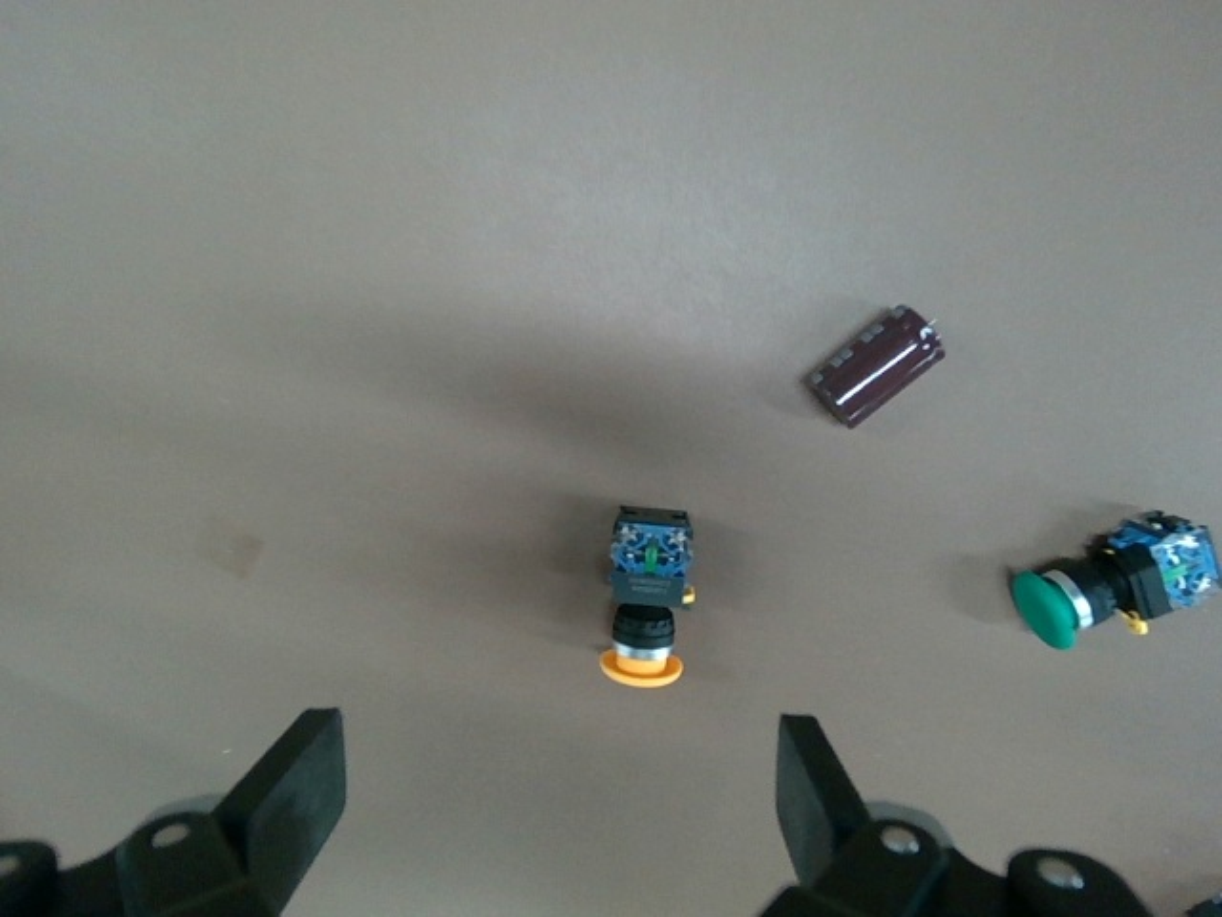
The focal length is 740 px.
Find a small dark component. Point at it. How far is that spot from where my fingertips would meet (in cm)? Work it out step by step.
Where the fingertips would meet: at (567, 730), depth ~ 16.4 cm
Small dark component: at (898, 348), depth ~ 31.0 cm
Forward = object depth - fingertip depth = 31.0 - 16.4 = 14.6 cm
Right of the fingertips ~ 13.0 cm
Down from the fingertips ~ -10.7 cm
Total distance = sqrt(forward**2 + right**2 + down**2) = sqrt(14.6**2 + 13.0**2 + (-10.7)**2) = 22.3 cm
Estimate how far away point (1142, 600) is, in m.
0.328
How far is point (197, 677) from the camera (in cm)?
38.0
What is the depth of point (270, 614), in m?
0.371
